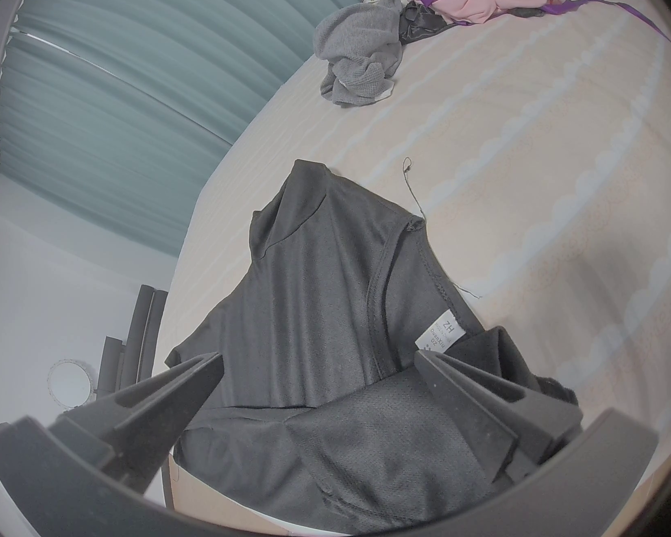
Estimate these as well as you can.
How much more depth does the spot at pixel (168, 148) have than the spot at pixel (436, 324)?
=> 102.1 centimetres
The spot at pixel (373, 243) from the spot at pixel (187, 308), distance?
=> 57.3 centimetres
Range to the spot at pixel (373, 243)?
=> 18.1 centimetres
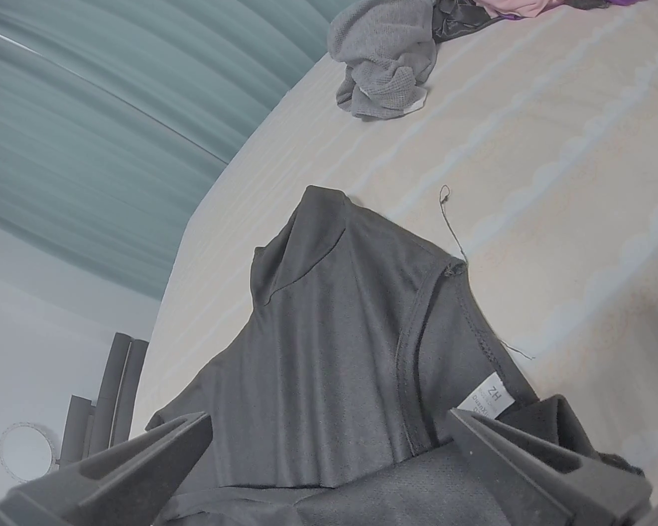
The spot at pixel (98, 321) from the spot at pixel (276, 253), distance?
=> 245.1 centimetres
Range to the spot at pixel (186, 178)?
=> 152.8 centimetres
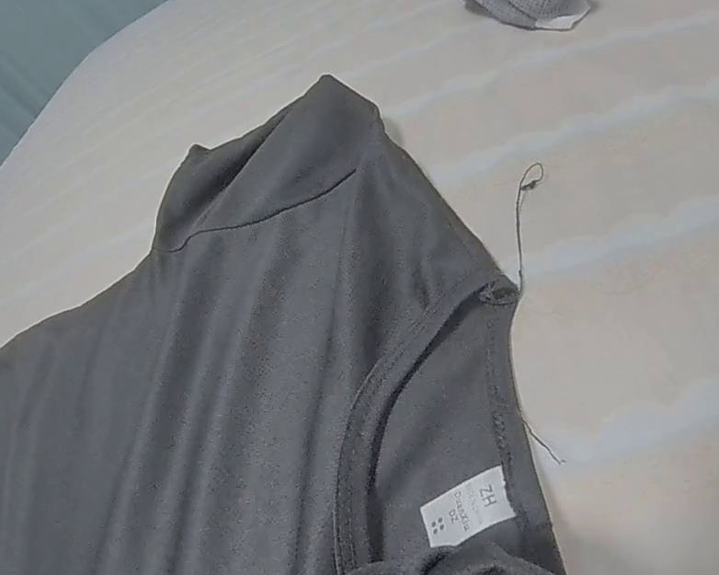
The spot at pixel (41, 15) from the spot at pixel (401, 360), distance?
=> 200.9 centimetres
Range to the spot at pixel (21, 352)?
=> 33.9 centimetres
